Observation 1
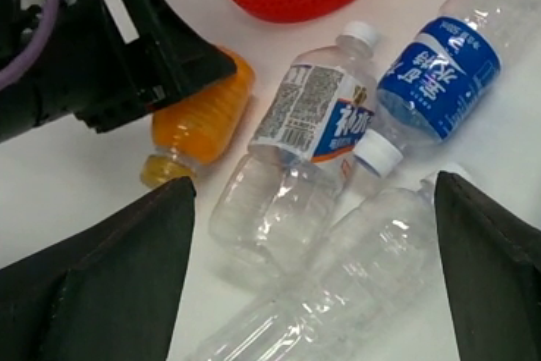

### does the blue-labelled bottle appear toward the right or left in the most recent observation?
right

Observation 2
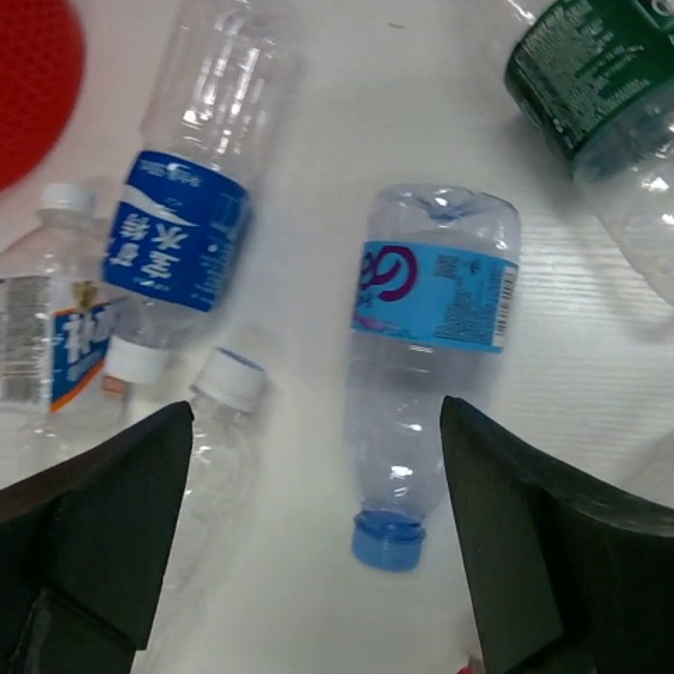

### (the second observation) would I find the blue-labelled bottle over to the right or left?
left

